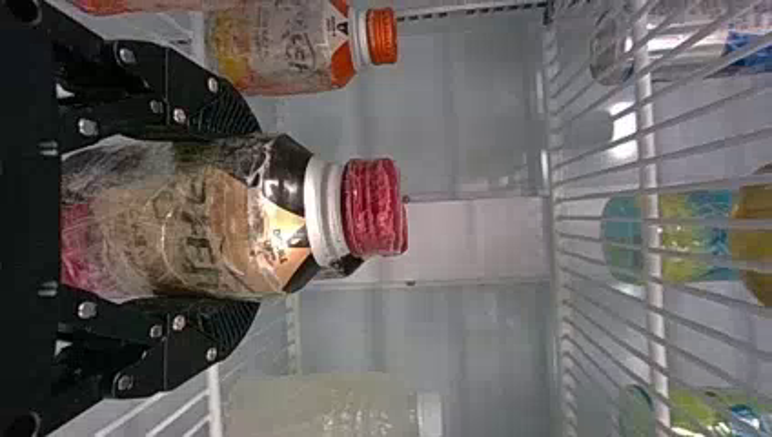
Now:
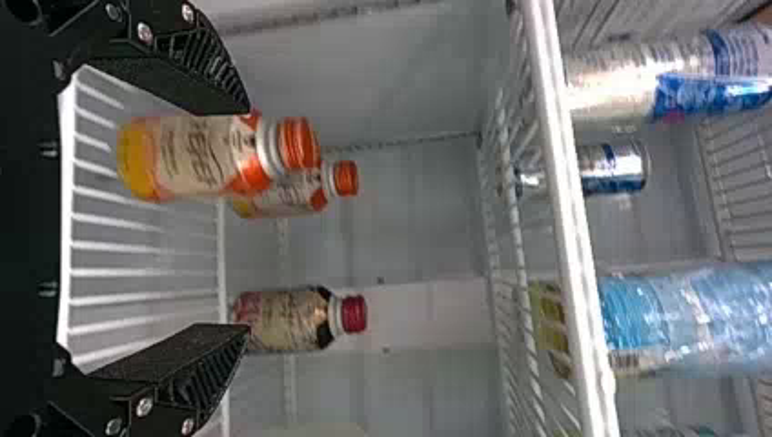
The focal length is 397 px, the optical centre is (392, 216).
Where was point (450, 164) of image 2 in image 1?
[504, 49]
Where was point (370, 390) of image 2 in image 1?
[391, 330]
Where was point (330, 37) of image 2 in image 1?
out of view
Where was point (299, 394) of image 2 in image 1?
[303, 333]
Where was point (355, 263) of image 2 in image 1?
hidden
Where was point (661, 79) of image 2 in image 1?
out of view
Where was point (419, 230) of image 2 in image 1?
[459, 135]
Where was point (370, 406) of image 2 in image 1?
[390, 349]
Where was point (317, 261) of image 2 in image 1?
hidden
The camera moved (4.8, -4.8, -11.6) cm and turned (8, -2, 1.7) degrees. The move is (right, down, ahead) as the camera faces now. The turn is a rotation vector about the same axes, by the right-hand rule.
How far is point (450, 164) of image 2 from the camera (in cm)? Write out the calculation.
In image 1: (504, 49)
Lens distortion: small
Corrected for the turn = (504, 49) rotated by (-8, 2, -1.7) degrees = (509, 106)
Shift in x = 509 − 450 = 59 px
Pixels from centre = 509 − 392 = 117 px
Depth = (focal length × move right − pixels from centre × move ahead) ÷ shift = (397 × 4.8 − 117 × (-11.6)) ÷ 59 = (1905.6 − (-1357.2)) ÷ 59 = 3262.8 ÷ 59 = 55.3 cm
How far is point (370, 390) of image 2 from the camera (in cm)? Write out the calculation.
In image 1: (391, 330)
Lens distortion: small
Corrected for the turn = (391, 330) rotated by (-8, 2, -1.7) degrees = (410, 393)
Shift in x = 410 − 370 = 40 px
Pixels from centre = 410 − 392 = 18 px
Depth = (focal length × move right − pixels from centre × move ahead) ÷ shift = (397 × 4.8 − 18 × (-11.6)) ÷ 40 = (1905.6 − (-208.8)) ÷ 40 = 2114.4 ÷ 40 = 52.9 cm
